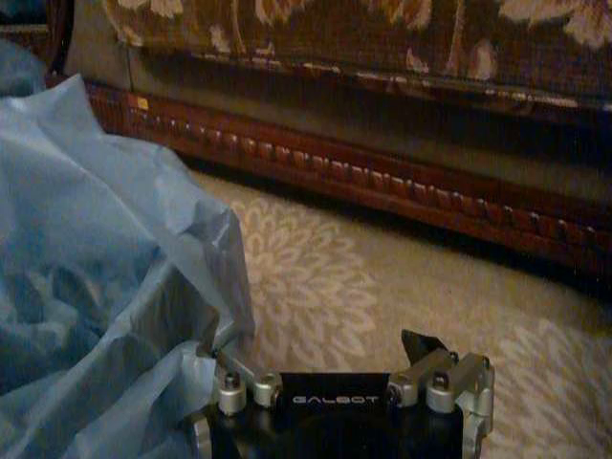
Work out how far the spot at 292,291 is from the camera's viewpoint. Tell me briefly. The spot at 292,291 is at a depth of 22.1 inches.
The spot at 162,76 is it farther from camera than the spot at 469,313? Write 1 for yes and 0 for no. 1
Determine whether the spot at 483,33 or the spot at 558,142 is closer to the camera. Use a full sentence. Of the spot at 558,142 and the spot at 483,33, the one nearer the lens is the spot at 483,33.
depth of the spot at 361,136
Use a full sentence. From where the picture was taken, the spot at 361,136 is about 22.8 inches away.
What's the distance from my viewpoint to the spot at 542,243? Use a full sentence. The spot at 542,243 appears at a camera distance of 20.7 inches.
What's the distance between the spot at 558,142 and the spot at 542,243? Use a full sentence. The estimated distance from the spot at 542,243 to the spot at 558,142 is 5.1 inches.
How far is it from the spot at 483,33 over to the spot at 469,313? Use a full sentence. The spot at 469,313 lies at a distance from the spot at 483,33 of about 13.4 inches.
